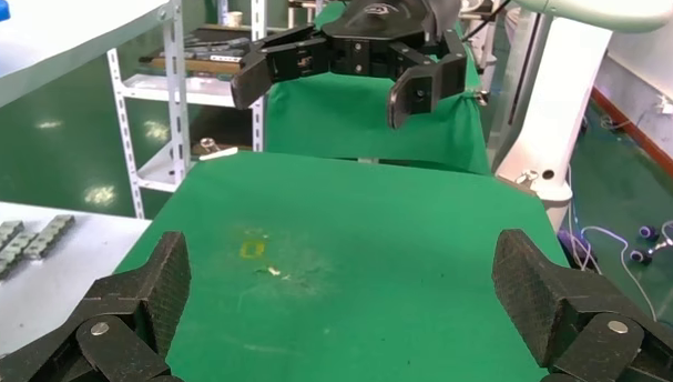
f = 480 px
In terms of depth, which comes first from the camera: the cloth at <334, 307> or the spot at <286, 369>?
The spot at <286, 369>.
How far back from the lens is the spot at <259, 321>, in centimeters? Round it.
53 centimeters.
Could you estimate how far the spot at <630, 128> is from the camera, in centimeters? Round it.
317 centimeters.
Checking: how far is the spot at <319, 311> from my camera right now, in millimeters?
553 millimeters.
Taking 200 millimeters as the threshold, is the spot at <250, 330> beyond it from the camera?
Yes.
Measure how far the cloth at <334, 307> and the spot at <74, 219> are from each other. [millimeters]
543 millimeters.
